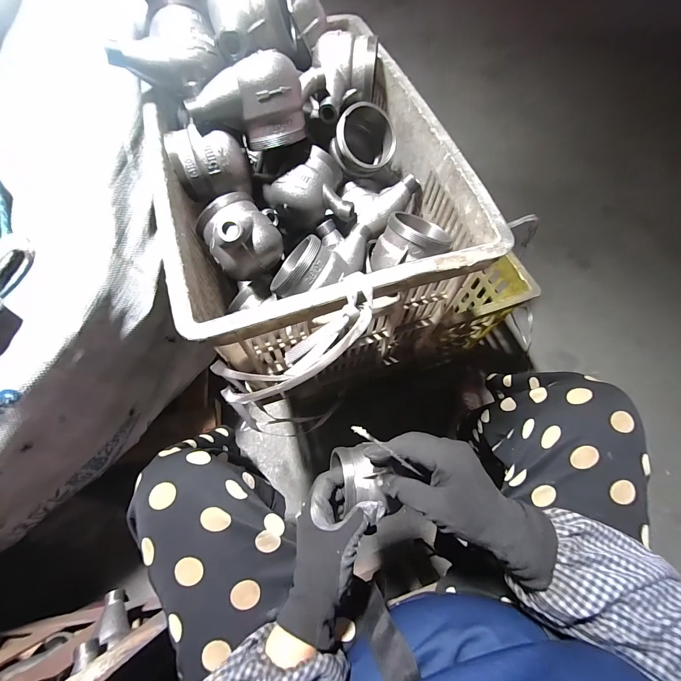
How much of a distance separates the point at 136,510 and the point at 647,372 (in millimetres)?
1250

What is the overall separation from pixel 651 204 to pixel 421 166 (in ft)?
4.688

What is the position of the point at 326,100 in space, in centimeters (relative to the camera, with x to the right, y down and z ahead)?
(-1.7, -29.5, 39.1)

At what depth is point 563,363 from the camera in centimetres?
86.9

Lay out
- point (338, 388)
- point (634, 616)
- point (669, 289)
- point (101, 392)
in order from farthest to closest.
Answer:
point (669, 289)
point (338, 388)
point (101, 392)
point (634, 616)

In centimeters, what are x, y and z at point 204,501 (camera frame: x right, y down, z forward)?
(-13.9, 16.5, 32.6)

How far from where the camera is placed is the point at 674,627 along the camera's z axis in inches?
9.12

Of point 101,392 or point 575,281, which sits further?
point 575,281

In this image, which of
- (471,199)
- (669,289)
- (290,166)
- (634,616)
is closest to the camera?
(634,616)

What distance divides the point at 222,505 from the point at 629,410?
1.554 feet

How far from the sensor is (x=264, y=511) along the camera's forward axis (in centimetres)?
36.9

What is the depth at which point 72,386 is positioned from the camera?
39.7 centimetres

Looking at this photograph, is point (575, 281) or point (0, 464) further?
point (575, 281)

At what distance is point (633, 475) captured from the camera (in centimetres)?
35.1

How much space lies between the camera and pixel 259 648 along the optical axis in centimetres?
28.1

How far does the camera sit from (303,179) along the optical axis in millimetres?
392

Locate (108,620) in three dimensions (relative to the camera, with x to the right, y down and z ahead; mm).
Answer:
(-324, 391, 444)

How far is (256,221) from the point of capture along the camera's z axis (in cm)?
36.3

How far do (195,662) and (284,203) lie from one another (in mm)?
485

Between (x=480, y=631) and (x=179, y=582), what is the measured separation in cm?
27.8

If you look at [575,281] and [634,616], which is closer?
[634,616]

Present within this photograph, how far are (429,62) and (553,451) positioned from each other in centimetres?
237.8

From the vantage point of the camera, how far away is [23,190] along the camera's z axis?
40.6cm
